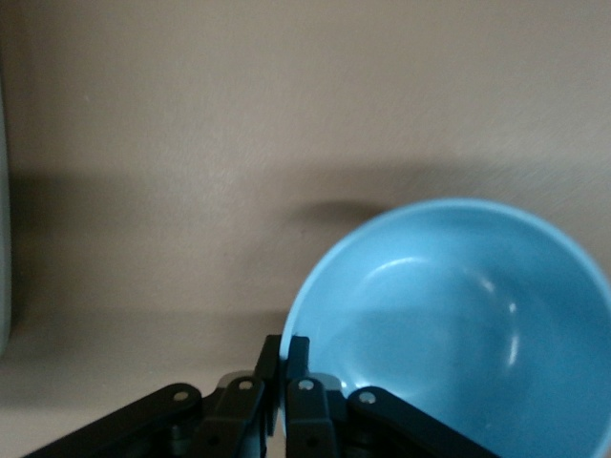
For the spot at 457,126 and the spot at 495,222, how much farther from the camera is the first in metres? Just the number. 0.027
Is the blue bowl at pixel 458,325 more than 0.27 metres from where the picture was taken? no
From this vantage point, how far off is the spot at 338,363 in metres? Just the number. 0.179
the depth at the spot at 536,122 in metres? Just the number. 0.173
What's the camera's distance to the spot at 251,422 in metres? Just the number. 0.099
